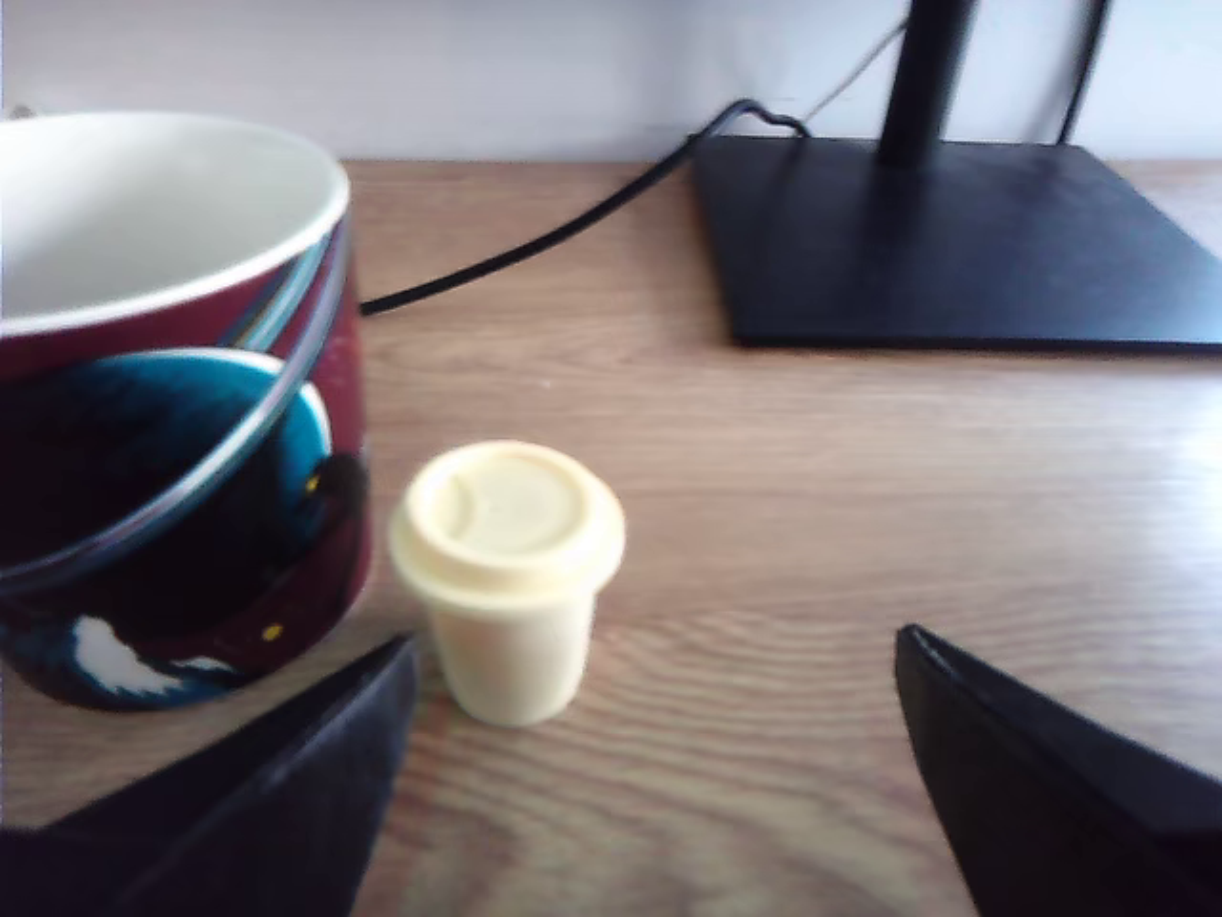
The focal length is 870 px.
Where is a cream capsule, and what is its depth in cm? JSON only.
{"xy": [505, 575], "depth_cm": 12.6}
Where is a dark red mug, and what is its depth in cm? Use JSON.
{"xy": [172, 404], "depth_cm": 11.6}
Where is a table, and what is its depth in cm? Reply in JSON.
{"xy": [841, 516], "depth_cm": 20.5}
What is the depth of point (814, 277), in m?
0.289
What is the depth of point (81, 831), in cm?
7.2
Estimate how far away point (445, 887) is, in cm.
13.2
